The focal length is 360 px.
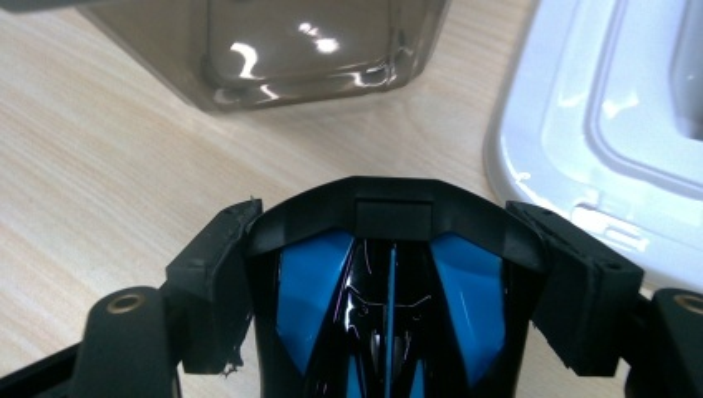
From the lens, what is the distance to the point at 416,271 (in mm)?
78

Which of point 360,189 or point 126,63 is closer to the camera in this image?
point 360,189

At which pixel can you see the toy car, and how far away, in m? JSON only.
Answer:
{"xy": [390, 305], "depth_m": 0.078}

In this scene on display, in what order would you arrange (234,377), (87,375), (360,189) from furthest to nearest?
1. (234,377)
2. (360,189)
3. (87,375)

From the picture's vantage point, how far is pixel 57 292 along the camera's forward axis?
15.5 cm

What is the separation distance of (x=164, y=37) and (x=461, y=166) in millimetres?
173

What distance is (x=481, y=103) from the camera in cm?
17.0

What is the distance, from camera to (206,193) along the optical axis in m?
0.165

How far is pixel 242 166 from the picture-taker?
16.8 centimetres

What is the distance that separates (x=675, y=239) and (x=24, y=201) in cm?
27.9

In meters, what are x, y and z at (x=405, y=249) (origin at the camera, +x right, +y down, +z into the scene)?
(0.012, 0.011, 0.077)

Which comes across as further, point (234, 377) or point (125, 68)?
point (125, 68)

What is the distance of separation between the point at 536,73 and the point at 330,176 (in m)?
0.103

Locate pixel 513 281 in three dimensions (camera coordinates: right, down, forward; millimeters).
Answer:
(34, 17, 74)

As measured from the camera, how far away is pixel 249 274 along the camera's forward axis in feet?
0.258

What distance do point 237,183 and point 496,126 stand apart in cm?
11.8

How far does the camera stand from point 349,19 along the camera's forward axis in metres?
0.191

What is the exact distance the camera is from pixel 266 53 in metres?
0.188
